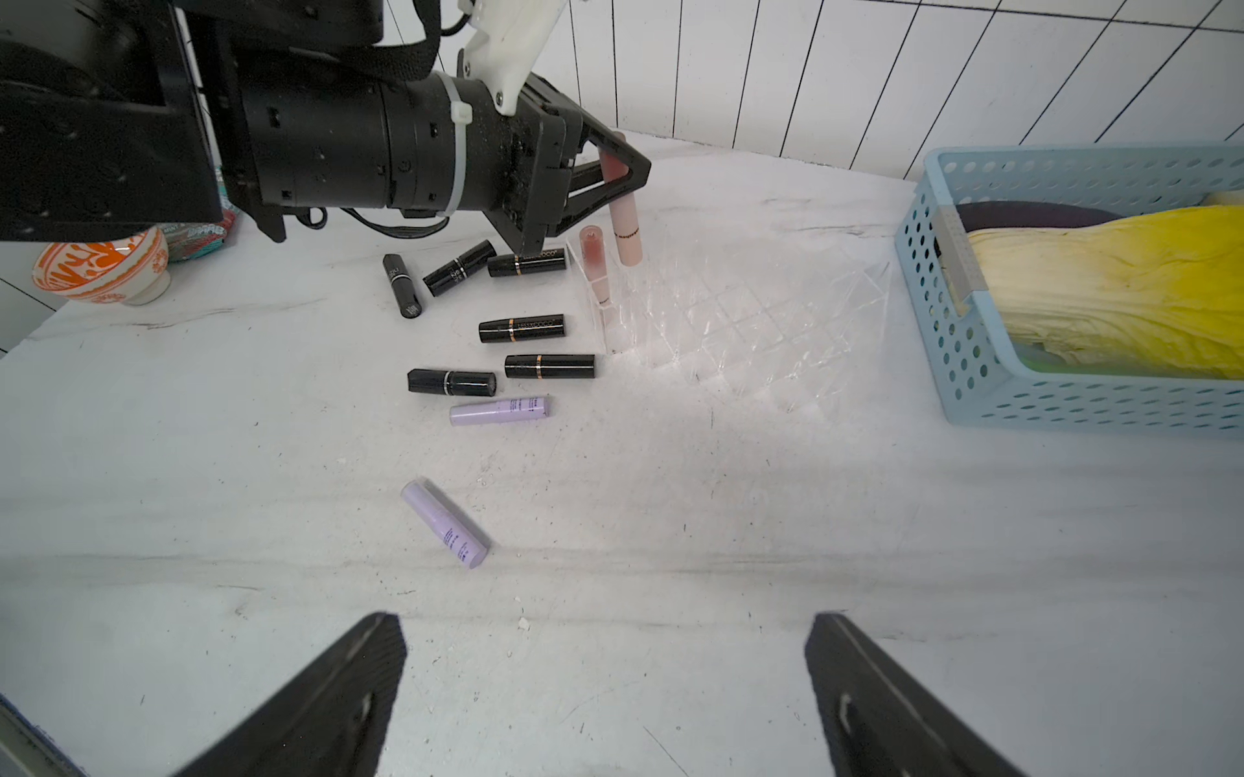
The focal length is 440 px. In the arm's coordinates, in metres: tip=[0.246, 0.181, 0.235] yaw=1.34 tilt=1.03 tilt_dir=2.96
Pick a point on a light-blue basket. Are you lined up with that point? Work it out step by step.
Light-blue basket: at (963, 349)
Spot straight below the gripper: (630, 668)
Gap right in the picture ≈ 0.248 m
Gap up in the picture ≈ 0.187 m
Picture right, in the arm's axes = (cos(yaw), sin(yaw)) = (cos(1.34), sin(1.34)) = (0.229, 0.973)
Picture up, in the arm's axes = (-sin(yaw), cos(yaw)) = (-0.973, 0.229)
Move = gap right × picture right + gap up × picture up = 0.248 × (0.229, 0.973) + 0.187 × (-0.973, 0.229) = (-0.125, 0.284) m
Goal = tip + move = (0.246, 0.181) + (-0.125, 0.284) = (0.121, 0.465) m
Length of the move = √((-0.125)² + 0.284²) = 0.310 m
Lined up (within 0.02 m)? 0.310 ≥ 0.02, so no
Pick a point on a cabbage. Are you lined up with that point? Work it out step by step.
Cabbage: at (1110, 283)
Spot straight below the gripper: (630, 668)
Gap right in the picture ≈ 0.338 m
Gap up in the picture ≈ 0.214 m
Picture right, in the arm's axes = (cos(yaw), sin(yaw)) = (cos(1.34), sin(1.34)) = (0.229, 0.973)
Picture up, in the arm's axes = (-sin(yaw), cos(yaw)) = (-0.973, 0.229)
Move = gap right × picture right + gap up × picture up = 0.338 × (0.229, 0.973) + 0.214 × (-0.973, 0.229) = (-0.131, 0.378) m
Goal = tip + move = (0.246, 0.181) + (-0.131, 0.378) = (0.115, 0.559) m
Length of the move = √((-0.131)² + 0.378²) = 0.400 m
Lined up (within 0.02 m)? 0.400 ≥ 0.02, so no
